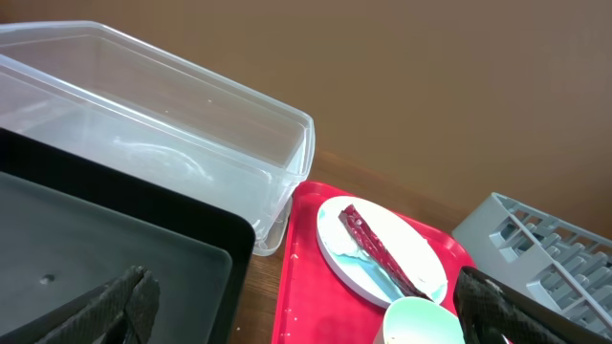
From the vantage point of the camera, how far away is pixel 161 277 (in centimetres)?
25.9

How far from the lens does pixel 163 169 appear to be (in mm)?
292

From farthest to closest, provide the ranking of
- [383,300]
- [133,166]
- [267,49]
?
1. [267,49]
2. [383,300]
3. [133,166]

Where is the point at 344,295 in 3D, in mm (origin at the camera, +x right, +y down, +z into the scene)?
(40, 130, 329)

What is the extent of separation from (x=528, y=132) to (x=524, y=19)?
0.212 meters

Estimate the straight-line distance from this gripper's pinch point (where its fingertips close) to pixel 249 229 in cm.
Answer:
20.7

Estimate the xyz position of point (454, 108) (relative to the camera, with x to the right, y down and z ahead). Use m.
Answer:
(0.280, -0.123, 0.586)

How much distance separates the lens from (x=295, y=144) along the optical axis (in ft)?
1.451

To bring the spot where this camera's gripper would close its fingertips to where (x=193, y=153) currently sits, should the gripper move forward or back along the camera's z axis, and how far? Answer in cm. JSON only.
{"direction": "forward", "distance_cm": 17.7}

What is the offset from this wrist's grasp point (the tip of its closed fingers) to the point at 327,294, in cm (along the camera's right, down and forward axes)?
(2.2, 9.2, 22.5)

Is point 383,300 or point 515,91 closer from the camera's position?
point 383,300

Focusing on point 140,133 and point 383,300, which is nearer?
point 140,133

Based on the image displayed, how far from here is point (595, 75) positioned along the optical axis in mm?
550

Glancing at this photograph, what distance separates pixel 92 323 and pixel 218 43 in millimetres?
553

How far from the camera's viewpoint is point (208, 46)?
545mm

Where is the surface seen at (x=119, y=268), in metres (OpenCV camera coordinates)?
(-0.152, 0.077, 0.249)

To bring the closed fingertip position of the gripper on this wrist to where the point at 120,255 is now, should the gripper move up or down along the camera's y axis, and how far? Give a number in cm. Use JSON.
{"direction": "down", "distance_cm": 3.6}

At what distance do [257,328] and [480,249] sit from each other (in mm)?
402

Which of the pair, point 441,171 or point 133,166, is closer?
point 133,166

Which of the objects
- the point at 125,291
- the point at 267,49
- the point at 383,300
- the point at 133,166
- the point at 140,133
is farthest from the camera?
the point at 267,49

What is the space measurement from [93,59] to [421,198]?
0.603 meters

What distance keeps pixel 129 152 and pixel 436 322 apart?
0.337 meters

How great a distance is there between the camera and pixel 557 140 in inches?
24.07

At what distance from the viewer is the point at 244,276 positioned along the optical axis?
25.9cm

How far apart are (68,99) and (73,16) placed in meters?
0.403

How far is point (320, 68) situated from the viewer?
0.558m

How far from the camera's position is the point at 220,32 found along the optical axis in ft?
1.754
